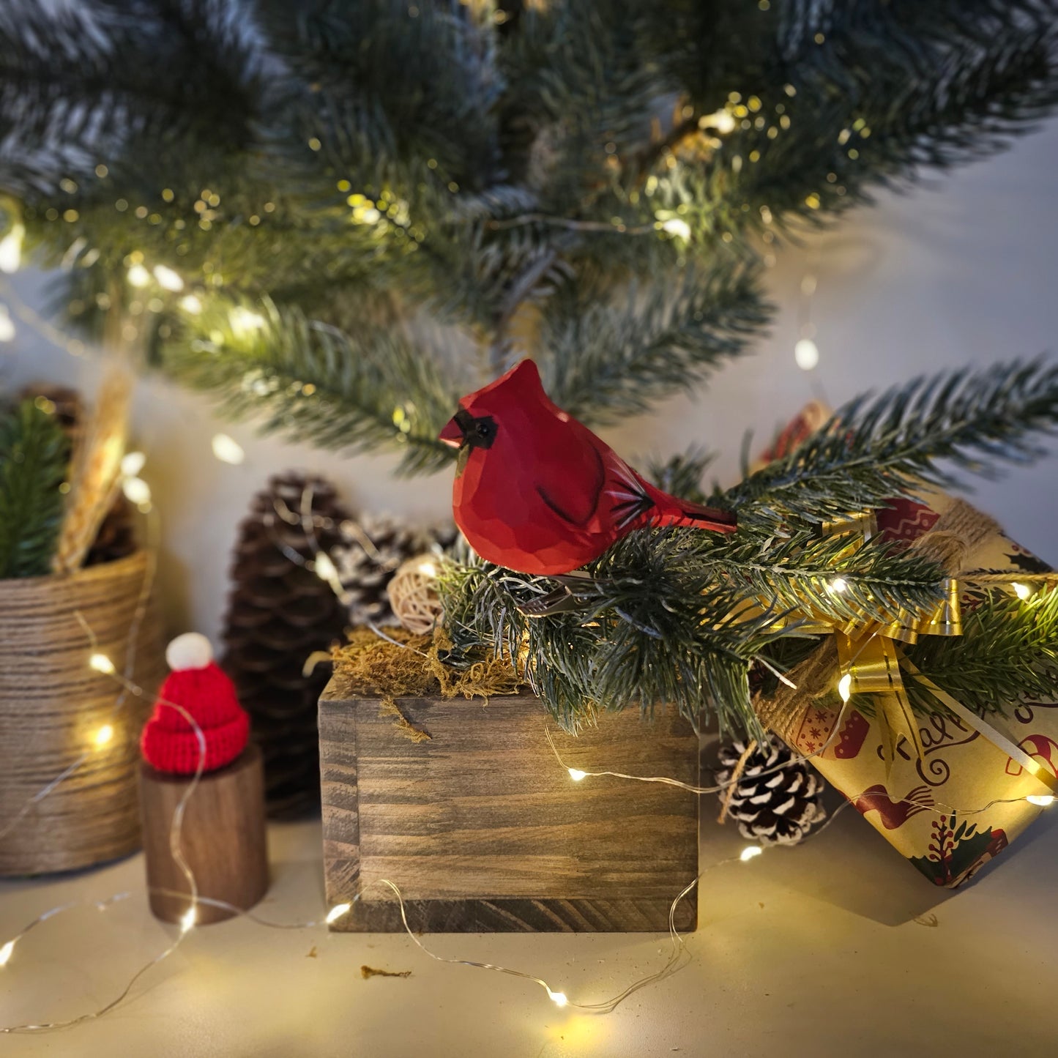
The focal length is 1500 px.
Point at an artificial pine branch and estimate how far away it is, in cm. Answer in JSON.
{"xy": [675, 613], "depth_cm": 47.0}
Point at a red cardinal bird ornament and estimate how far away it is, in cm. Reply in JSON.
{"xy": [548, 482], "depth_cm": 46.9}
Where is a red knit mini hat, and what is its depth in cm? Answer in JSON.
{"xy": [198, 705], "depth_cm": 55.9}
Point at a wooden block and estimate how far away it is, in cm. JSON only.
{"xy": [504, 818], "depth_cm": 52.6}
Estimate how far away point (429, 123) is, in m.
0.60
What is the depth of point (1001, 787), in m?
0.53
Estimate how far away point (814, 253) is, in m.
0.71
